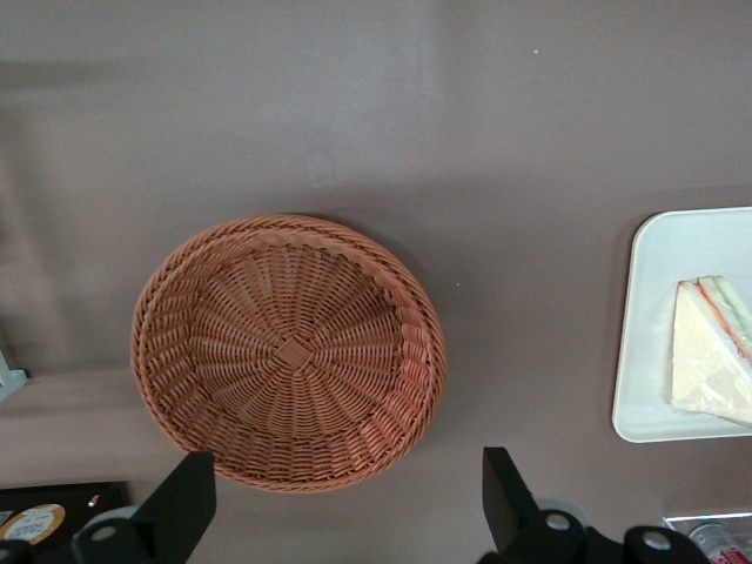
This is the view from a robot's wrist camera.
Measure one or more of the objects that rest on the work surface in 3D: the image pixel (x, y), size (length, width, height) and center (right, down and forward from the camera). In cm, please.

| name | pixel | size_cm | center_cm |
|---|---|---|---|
| brown wicker basket | [299, 351] | [28.6, 28.0, 5.9] | [-8.2, 7.2, 45.7] |

